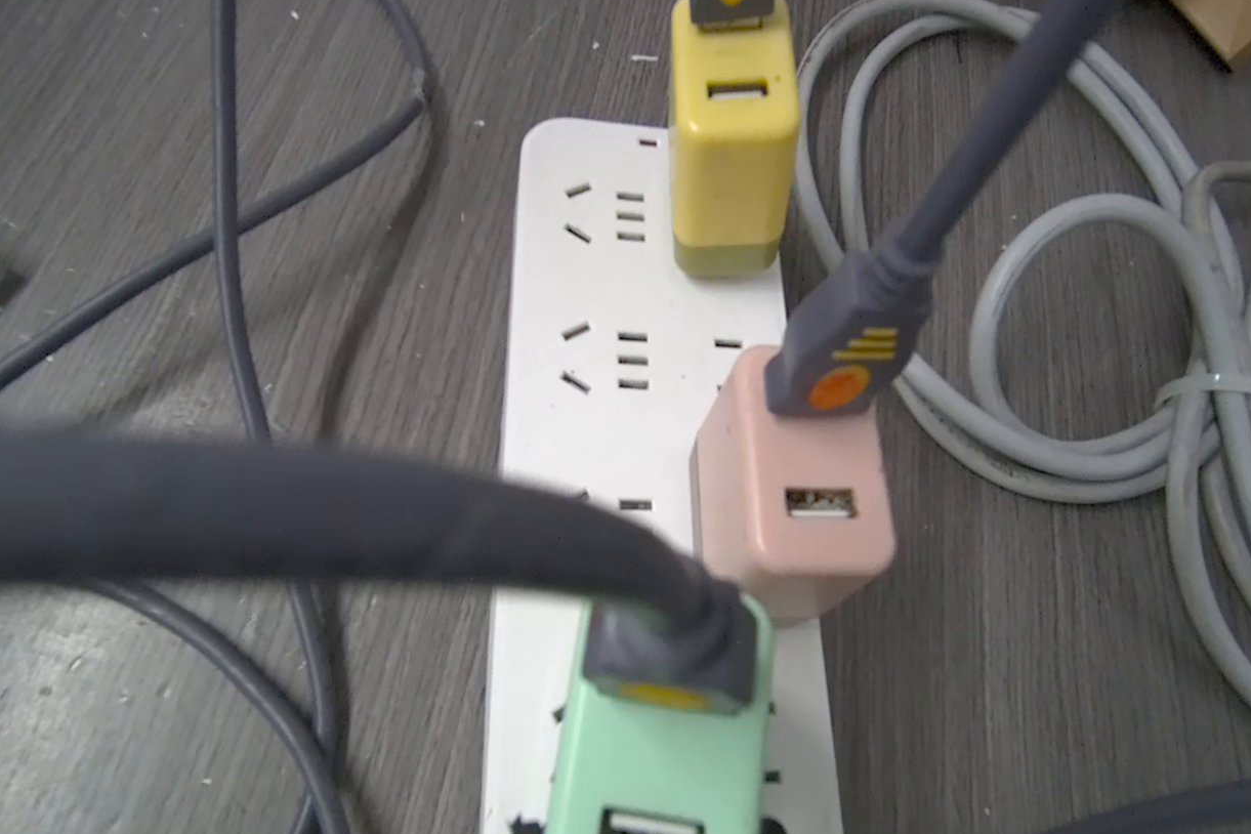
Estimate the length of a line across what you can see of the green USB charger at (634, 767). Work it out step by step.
Real size ~ 2.3 cm
Edges: (558, 757), (762, 784)
Size in the image = sqrt((762 - 558)**2 + (784 - 757)**2) = 206 px
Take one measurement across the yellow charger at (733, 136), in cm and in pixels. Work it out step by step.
Real size ~ 2.7 cm
Edges: (670, 136), (796, 136)
Size in the image = 796 - 670 = 126 px
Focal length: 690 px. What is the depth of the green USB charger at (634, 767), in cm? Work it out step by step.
Depth = focal length * real size / size in the image = 690 * 2.3 / 206 = 7.7 cm
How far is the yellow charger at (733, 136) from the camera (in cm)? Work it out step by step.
Depth = focal length * real size / size in the image = 690 * 2.7 / 126 = 14.8 cm
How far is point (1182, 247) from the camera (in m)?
0.187
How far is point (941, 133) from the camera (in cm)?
25.8
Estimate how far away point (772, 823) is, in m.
0.090
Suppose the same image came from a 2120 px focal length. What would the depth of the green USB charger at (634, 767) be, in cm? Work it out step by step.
Depth = focal length * real size / size in the image = 2120 * 2.3 / 206 = 23.7 cm
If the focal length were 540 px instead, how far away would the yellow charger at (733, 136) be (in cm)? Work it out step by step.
Depth = focal length * real size / size in the image = 540 * 2.7 / 126 = 11.6 cm
